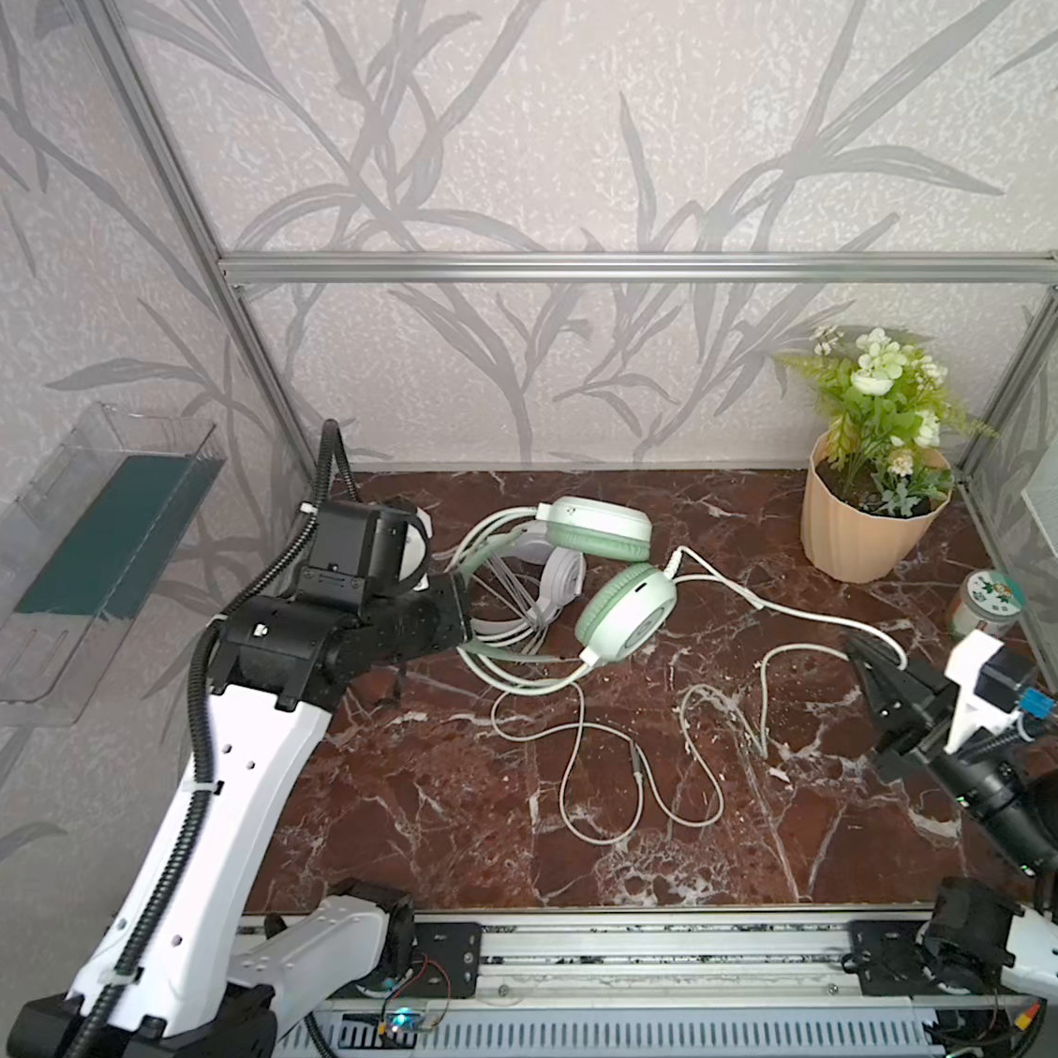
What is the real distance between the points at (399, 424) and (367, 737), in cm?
54.5
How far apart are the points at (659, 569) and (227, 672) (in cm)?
35.7
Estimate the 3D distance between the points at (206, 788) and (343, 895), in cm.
31.6
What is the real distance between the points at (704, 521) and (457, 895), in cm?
66.2
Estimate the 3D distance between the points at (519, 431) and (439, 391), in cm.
15.5
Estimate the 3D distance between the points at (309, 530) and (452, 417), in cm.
71.4
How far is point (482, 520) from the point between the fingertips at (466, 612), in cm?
10.0
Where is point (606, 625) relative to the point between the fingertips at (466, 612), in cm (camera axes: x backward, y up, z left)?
10.5, 0.1, -14.6
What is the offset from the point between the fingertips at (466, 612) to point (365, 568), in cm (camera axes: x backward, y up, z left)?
20.2, 5.7, 3.2
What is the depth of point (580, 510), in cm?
62.6
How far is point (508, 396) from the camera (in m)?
1.17
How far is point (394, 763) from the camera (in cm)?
90.2
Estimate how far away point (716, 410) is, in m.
1.20
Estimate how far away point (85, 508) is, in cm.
74.3
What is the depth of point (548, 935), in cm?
77.6
